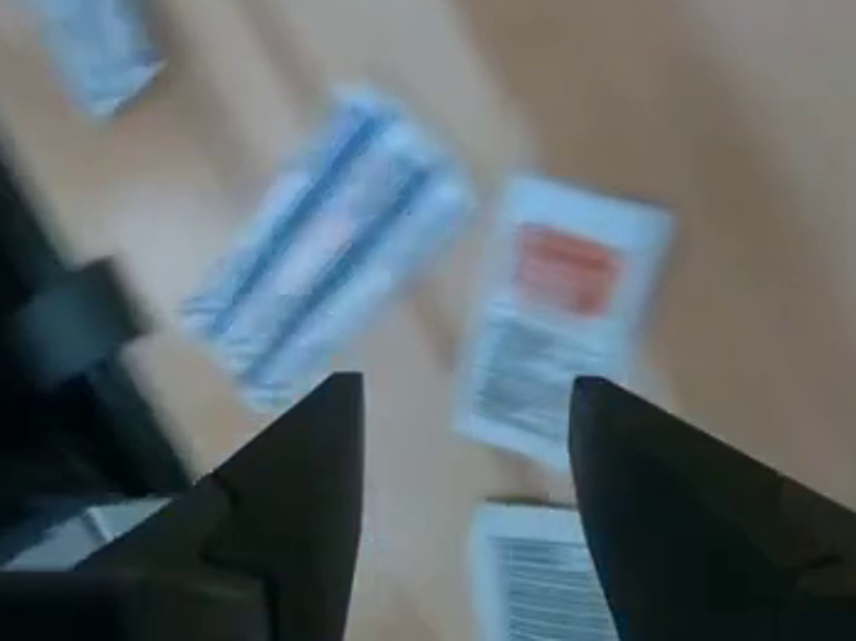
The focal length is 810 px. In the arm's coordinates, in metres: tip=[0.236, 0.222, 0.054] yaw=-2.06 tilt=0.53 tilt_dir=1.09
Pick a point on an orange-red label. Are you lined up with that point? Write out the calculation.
Orange-red label: at (570, 266)
Spot straight below the gripper: (597, 273)
Error right in the image ~ -0.006 m
Error up in the image ~ 0.000 m
Image right, in the arm's axes = (cos(yaw), sin(yaw)) = (cos(-2.06), sin(-2.06)) = (-0.470, -0.883)
Image up, in the arm's axes = (-sin(yaw), cos(yaw)) = (0.883, -0.470)
Move = error right * image right + error up * image up = -0.006 * (-0.470, -0.883) + 0.000 * (0.883, -0.470) = (0.003, 0.005) m
Goal = tip + move = (0.236, 0.222) + (0.003, 0.005) = (0.239, 0.227) m
Length of the move = sqrt(0.003**2 + 0.005**2) = 0.006 m
Lined up (within 0.02 m)? 0.006 < 0.02, so yes
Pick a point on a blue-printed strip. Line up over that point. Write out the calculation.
Blue-printed strip: at (416, 181)
Spot straight below the gripper: (597, 273)
Error right in the image ~ -0.040 m
Error up in the image ~ 0.013 m
Image right, in the arm's axes = (cos(yaw), sin(yaw)) = (cos(-2.06), sin(-2.06)) = (-0.470, -0.883)
Image up, in the arm's axes = (-sin(yaw), cos(yaw)) = (0.883, -0.470)
Move = error right * image right + error up * image up = -0.040 * (-0.470, -0.883) + 0.013 * (0.883, -0.470) = (0.030, 0.029) m
Goal = tip + move = (0.236, 0.222) + (0.030, 0.029) = (0.266, 0.251) m
Length of the move = sqrt(0.030**2 + 0.029**2) = 0.042 m
Lined up before moving (within 0.02 m)? 0.042 >= 0.02, so no
